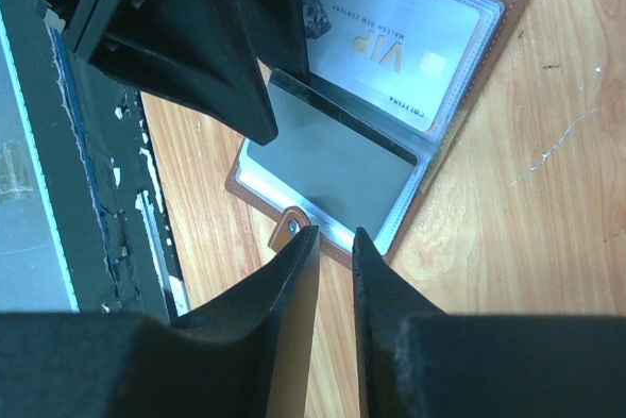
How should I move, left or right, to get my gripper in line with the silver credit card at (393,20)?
Right.

